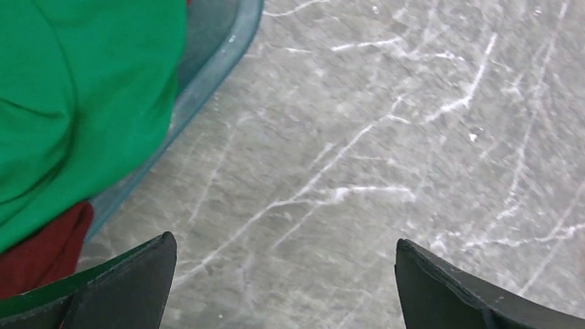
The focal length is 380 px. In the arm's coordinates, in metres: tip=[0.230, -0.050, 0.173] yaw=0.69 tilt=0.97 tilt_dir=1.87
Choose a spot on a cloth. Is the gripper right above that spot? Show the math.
Cloth: pixel (43, 259)
Spot straight below the gripper: (190, 220)
Gap right in the image ≈ -0.086 m
Gap up in the image ≈ -0.008 m
Image right, in the arm's axes = (cos(yaw), sin(yaw)) = (cos(0.69), sin(0.69)) = (0.771, 0.637)
Image up, in the arm's axes = (-sin(yaw), cos(yaw)) = (-0.637, 0.771)
Move = gap right × image right + gap up × image up = -0.086 × (0.771, 0.637) + (-0.008) × (-0.637, 0.771) = (-0.061, -0.061) m
Goal = tip + move = (0.230, -0.050) + (-0.061, -0.061) = (0.169, -0.111) m
Length of the move = √((-0.061)² + (-0.061)²) = 0.086 m
Lined up (within 0.02 m)? 0.086 ≥ 0.02, so no
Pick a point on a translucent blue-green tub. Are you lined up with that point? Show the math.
Translucent blue-green tub: pixel (228, 2)
Spot straight below the gripper: (190, 220)
Gap right in the image ≈ 0.027 m
Gap up in the image ≈ 0.172 m
Image right, in the arm's axes = (cos(yaw), sin(yaw)) = (cos(0.69), sin(0.69)) = (0.771, 0.637)
Image up, in the arm's axes = (-sin(yaw), cos(yaw)) = (-0.637, 0.771)
Move = gap right × image right + gap up × image up = 0.027 × (0.771, 0.637) + 0.172 × (-0.637, 0.771) = (-0.089, 0.150) m
Goal = tip + move = (0.230, -0.050) + (-0.089, 0.150) = (0.141, 0.100) m
Length of the move = √((-0.089)² + 0.150²) = 0.174 m
Lined up (within 0.02 m)? 0.174 ≥ 0.02, so no
